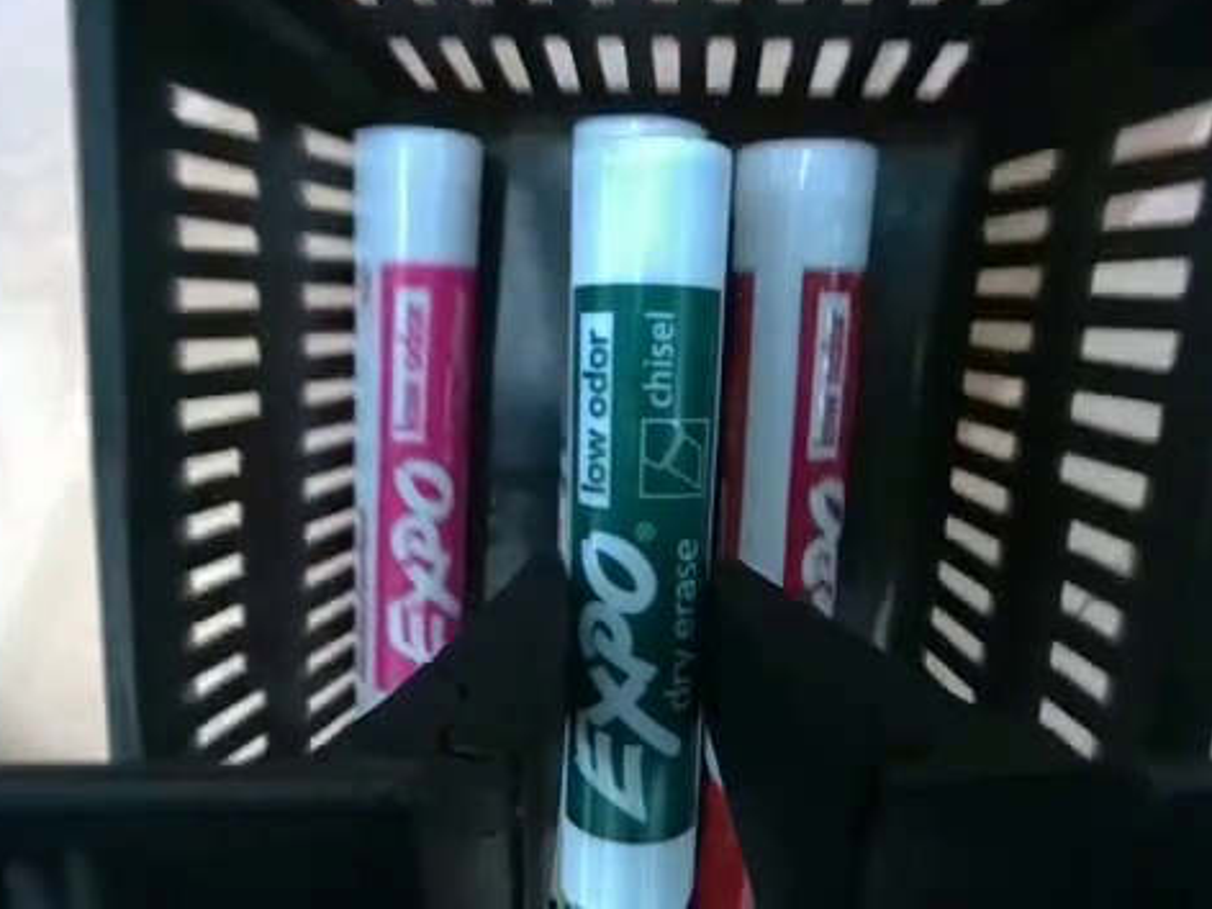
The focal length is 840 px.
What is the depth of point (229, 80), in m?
0.094
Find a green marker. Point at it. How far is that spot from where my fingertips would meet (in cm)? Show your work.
Where the fingertips would meet: pixel (639, 600), depth ~ 11.0 cm
Green marker: pixel (650, 178), depth ~ 8.9 cm
Forward = object depth - fingertip depth = 8.9 - 11.0 = -2.1 cm
Right of the fingertips ~ -0.1 cm
Down from the fingertips ~ -4.9 cm
Straight-line distance = sqrt(forward**2 + right**2 + down**2) = sqrt((-2.1)**2 + (-0.1)**2 + (-4.9)**2) = 5.3 cm
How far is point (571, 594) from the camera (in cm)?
9.5
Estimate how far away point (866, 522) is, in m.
0.127
